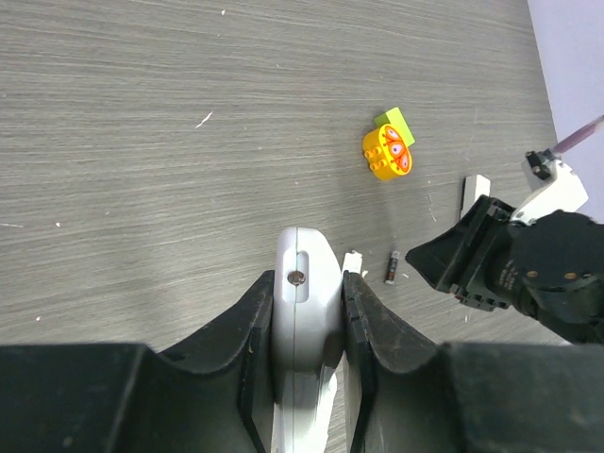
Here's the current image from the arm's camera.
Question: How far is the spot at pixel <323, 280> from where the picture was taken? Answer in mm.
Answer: 118 millimetres.

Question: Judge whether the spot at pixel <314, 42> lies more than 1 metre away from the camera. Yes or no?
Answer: No.

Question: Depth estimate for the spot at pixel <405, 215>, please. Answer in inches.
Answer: 20 inches.

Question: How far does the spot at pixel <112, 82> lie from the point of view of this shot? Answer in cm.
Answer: 36 centimetres.

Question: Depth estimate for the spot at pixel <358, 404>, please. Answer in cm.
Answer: 8 centimetres.

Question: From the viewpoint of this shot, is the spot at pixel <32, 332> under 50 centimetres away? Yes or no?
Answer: Yes.

